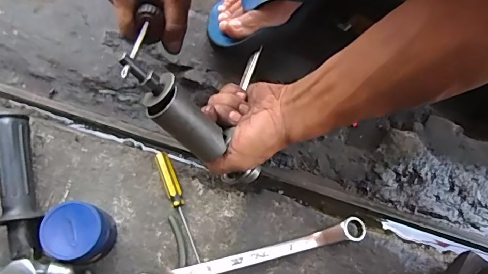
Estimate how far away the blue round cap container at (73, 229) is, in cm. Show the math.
Edges: (38, 233), (117, 233)
Real size ≈ 8.4 cm
Apparent size = 117 - 38 = 79 px
Focal length ≈ 390 px
Depth = focal length · real size / apparent size = 390 · 8.4 / 79 = 41.5 cm
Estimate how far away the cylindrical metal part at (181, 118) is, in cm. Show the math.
Edges: (120, 58), (254, 181)
Real size ≈ 17.2 cm
Apparent size = √((254 - 120)² + (181 - 58)²) = 182 px
Depth = focal length · real size / apparent size = 390 · 17.2 / 182 = 36.9 cm
